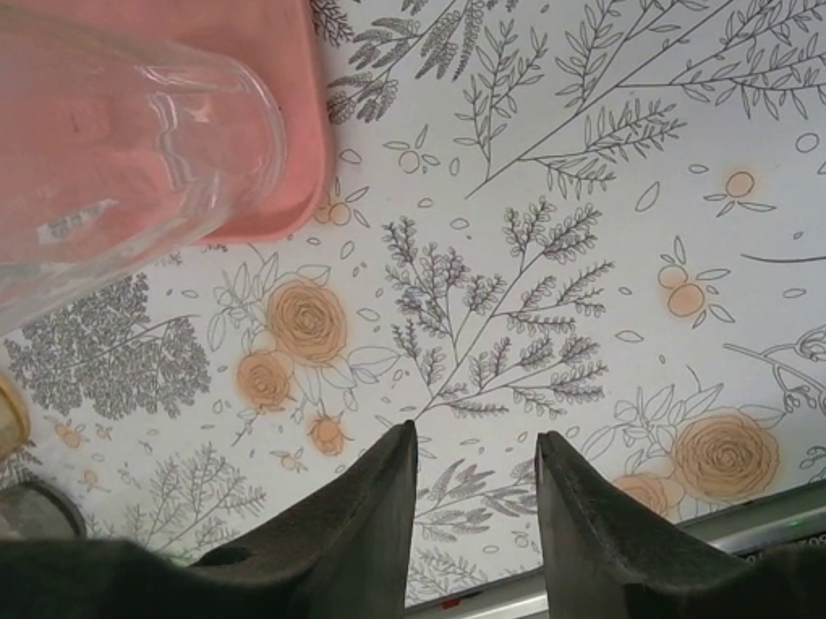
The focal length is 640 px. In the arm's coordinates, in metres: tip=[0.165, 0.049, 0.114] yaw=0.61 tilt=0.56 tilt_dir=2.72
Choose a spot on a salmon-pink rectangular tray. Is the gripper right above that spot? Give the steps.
Salmon-pink rectangular tray: at (250, 18)
Going straight down, the gripper lands at: (564, 308)
Gap right in the image ≈ -0.118 m
Gap up in the image ≈ 0.101 m
Image right, in the arm's axes = (cos(yaw), sin(yaw)) = (cos(0.61), sin(0.61)) = (0.820, 0.573)
Image up, in the arm's axes = (-sin(yaw), cos(yaw)) = (-0.573, 0.820)
Move = gap right · image right + gap up · image up = -0.118 · (0.820, 0.573) + 0.101 · (-0.573, 0.820) = (-0.155, 0.015) m
Target = tip + move = (0.165, 0.049) + (-0.155, 0.015) = (0.010, 0.064) m
Distance to move = √((-0.155)² + 0.015²) = 0.156 m
Lined up (within 0.02 m)? 0.156 ≥ 0.02, so no
